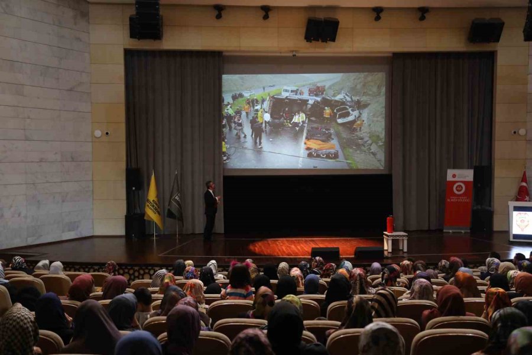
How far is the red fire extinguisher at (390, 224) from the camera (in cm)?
978.9
